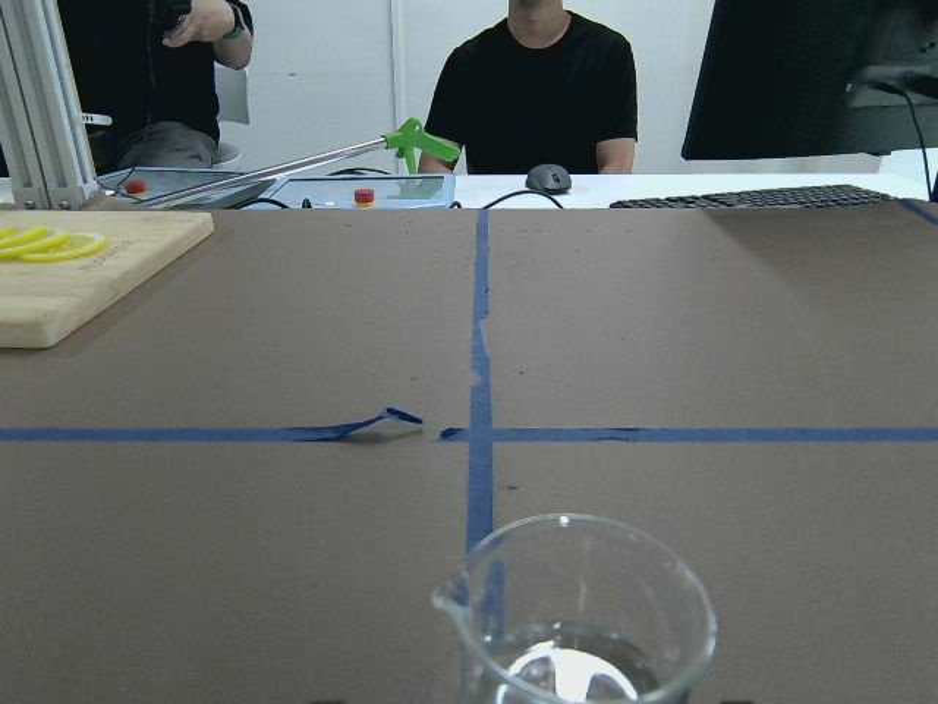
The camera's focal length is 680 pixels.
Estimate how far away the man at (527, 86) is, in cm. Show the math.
True span ≈ 45.8 cm
Endpoints: (437, 86), (635, 86)
Span in pixels = 635 - 437 = 198 px
Distance from the camera = focal length * true span / span in pixels = 680 * 45.8 / 198 = 157.3 cm
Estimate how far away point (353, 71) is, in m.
2.368
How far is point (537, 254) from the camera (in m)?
0.528
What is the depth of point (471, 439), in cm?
29.3
